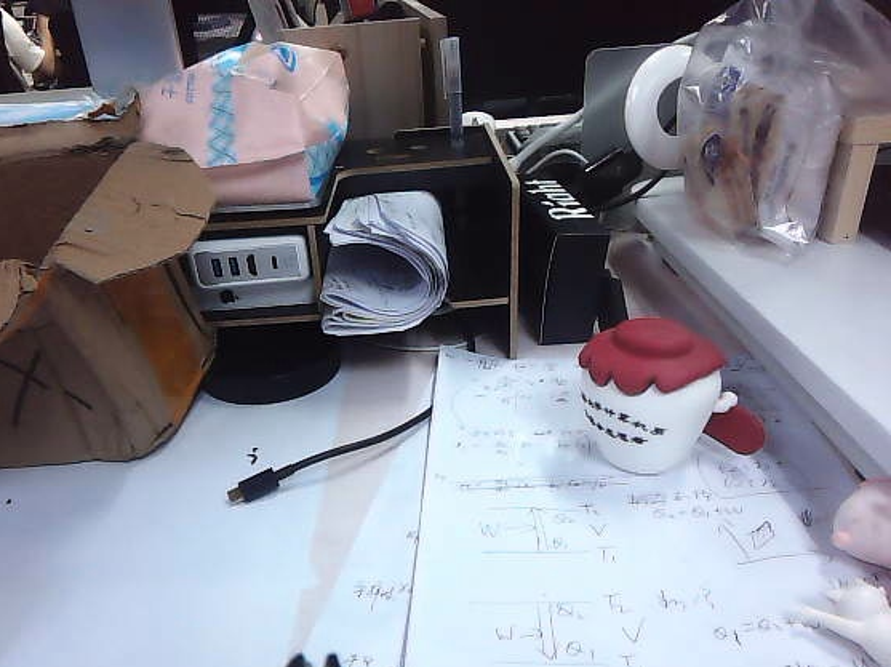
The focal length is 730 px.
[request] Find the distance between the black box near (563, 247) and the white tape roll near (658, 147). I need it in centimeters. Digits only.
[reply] 14.7
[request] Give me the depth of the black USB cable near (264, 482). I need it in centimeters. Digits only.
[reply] 37.9
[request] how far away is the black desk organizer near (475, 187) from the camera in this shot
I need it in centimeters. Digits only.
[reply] 55.2
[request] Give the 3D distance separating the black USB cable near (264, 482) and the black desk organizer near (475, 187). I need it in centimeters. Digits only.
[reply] 29.4
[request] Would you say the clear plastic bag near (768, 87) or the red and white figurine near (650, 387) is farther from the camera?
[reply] clear plastic bag
